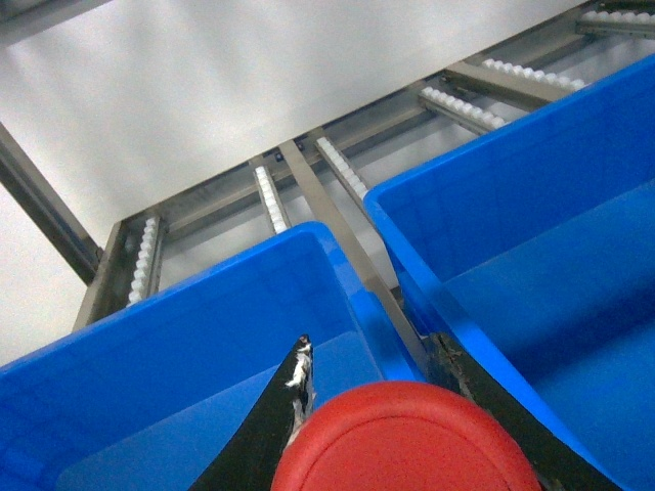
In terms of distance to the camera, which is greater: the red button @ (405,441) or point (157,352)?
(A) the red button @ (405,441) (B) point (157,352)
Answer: (B)
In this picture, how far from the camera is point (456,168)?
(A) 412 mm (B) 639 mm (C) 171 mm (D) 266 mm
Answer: (A)
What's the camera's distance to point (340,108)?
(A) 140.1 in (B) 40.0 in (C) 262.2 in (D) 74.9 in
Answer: (B)
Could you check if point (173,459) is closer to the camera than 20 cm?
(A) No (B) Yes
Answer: (A)
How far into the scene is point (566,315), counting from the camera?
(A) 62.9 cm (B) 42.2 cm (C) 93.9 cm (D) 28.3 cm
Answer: (B)
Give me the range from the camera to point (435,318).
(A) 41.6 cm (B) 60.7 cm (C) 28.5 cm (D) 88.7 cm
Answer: (C)
